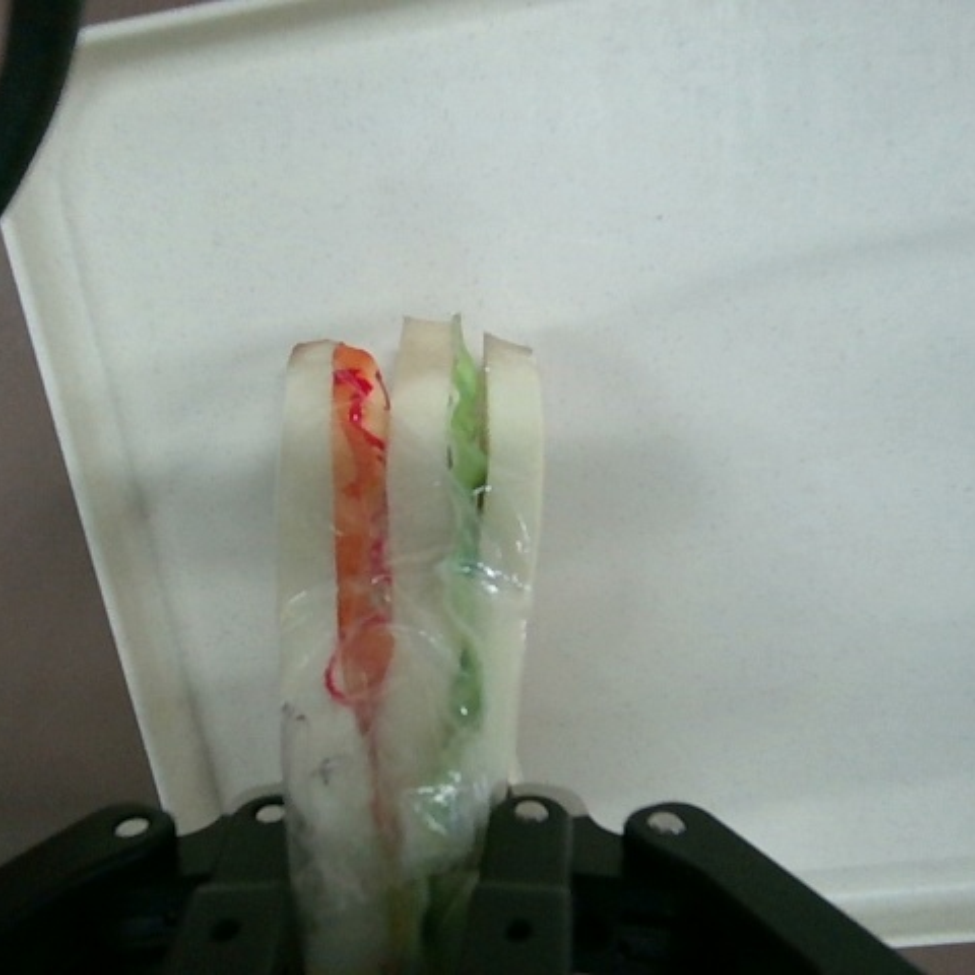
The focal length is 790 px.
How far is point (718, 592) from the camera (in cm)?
21.1
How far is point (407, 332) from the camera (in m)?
0.171
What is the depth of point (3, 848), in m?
0.249
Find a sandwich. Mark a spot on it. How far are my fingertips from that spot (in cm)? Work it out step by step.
Where the fingertips would meet: pixel (422, 750), depth ≈ 16.3 cm
Sandwich: pixel (405, 610), depth ≈ 13.5 cm
Forward = object depth - fingertip depth = 13.5 - 16.3 = -2.8 cm
Right of the fingertips ≈ -0.1 cm
Down from the fingertips ≈ -3.3 cm
Total distance = √(forward² + right² + down²) = √((-2.8)² + (-0.1)² + (-3.3)²) = 4.3 cm
